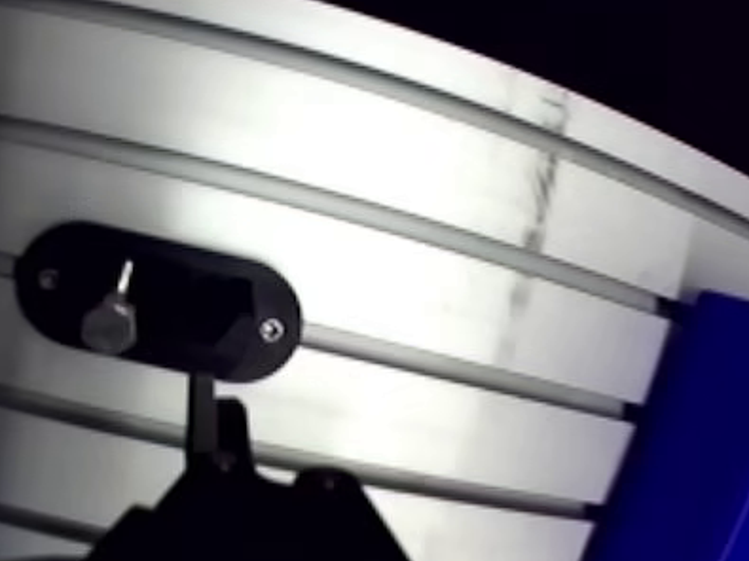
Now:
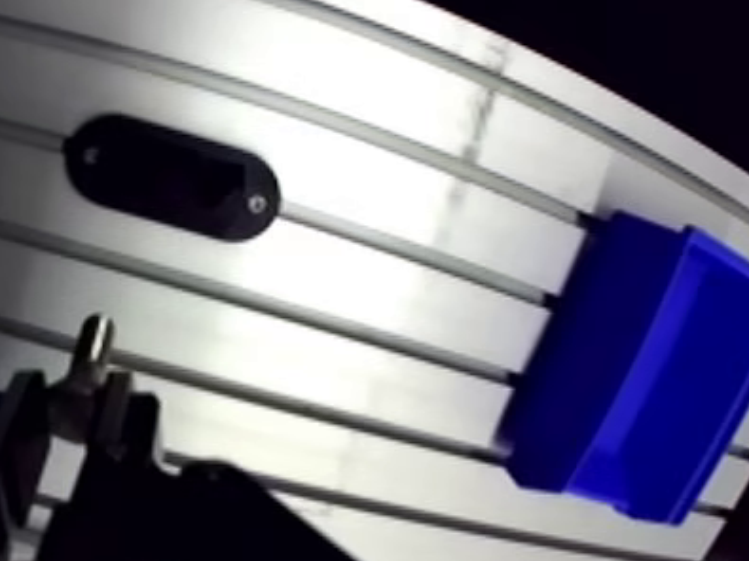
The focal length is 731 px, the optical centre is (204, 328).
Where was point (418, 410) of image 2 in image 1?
out of view
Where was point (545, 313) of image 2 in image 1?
[627, 428]
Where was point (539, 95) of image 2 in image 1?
[605, 156]
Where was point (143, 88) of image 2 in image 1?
[110, 184]
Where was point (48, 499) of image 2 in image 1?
out of view
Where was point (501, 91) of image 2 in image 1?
[562, 156]
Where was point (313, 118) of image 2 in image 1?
[334, 211]
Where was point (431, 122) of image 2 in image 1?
[481, 203]
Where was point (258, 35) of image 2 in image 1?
[256, 105]
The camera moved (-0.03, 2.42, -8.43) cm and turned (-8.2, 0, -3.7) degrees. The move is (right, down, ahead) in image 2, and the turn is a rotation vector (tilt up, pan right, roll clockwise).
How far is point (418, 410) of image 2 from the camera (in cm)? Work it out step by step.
In image 1: out of view, so can't triangulate
Depth by eye ~ 39.5 cm
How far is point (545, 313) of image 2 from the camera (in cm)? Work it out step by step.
In image 1: (627, 428)
Lens distortion: too large to triangulate
Depth by eye ~ 37.7 cm
